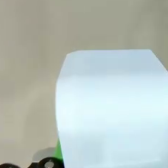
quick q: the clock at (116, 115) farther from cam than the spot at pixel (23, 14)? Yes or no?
No
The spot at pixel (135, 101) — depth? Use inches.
3.8 in
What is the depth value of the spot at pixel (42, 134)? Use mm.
273 mm
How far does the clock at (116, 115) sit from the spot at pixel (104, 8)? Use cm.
15.1 cm
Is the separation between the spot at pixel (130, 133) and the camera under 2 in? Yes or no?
No
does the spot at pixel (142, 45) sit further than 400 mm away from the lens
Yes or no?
No
